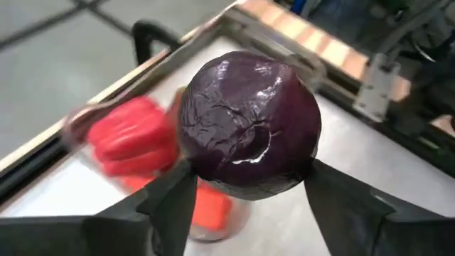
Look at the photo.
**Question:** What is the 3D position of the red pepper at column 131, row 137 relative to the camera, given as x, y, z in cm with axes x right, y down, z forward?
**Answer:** (-8.9, 0.7, 20.8)

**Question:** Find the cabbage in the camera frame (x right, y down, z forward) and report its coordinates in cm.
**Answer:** (0.8, -0.6, 8.6)

